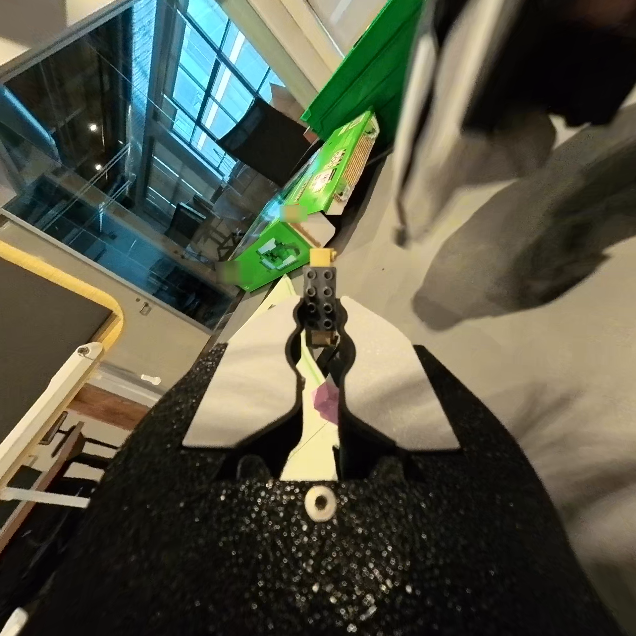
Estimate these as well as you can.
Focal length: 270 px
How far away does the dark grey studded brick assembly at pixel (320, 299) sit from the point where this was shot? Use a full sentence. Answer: The camera depth at the dark grey studded brick assembly at pixel (320, 299) is 0.13 m.
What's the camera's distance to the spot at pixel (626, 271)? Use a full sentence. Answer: The camera depth at the spot at pixel (626, 271) is 0.11 m.
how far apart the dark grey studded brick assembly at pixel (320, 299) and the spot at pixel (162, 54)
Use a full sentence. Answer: The Euclidean distance from the dark grey studded brick assembly at pixel (320, 299) to the spot at pixel (162, 54) measures 5.40 m.
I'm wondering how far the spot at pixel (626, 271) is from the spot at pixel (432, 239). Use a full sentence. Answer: The distance of the spot at pixel (432, 239) from the spot at pixel (626, 271) is about 0.12 m.
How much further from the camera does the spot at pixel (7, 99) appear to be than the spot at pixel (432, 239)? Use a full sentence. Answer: From the camera, the spot at pixel (7, 99) is more distant than the spot at pixel (432, 239) by 2.06 m.
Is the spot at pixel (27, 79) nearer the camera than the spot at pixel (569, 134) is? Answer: no
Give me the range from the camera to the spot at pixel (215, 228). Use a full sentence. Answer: In this image, the depth of the spot at pixel (215, 228) is roughly 4.10 m.
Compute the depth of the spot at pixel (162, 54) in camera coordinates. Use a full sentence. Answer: From where the picture was taken, the spot at pixel (162, 54) is about 3.61 m away.
